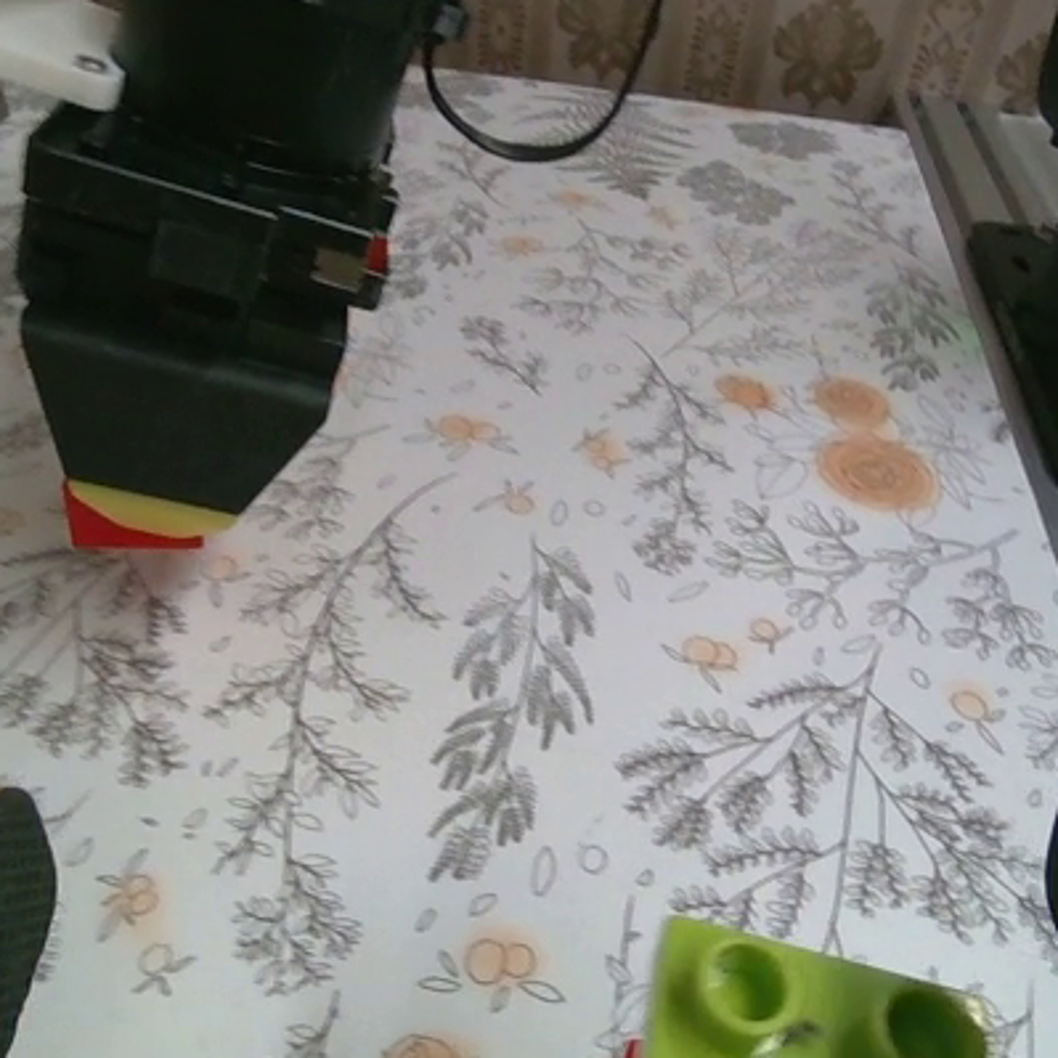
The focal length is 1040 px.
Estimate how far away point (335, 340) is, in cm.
20.5
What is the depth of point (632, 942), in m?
0.209
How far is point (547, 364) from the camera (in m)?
0.379
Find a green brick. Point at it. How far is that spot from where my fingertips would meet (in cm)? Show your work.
Where the fingertips would meet: at (546, 832), depth ~ 9.4 cm
Green brick: at (815, 1024), depth ~ 9.4 cm
Ahead = object depth - fingertip depth = 9.4 - 9.4 = 0.0 cm
Right of the fingertips ~ 2.5 cm
Down from the fingertips ~ 1.8 cm
Distance = sqrt(ahead**2 + right**2 + down**2) = sqrt(0.0**2 + 2.5**2 + 1.8**2) = 3.1 cm
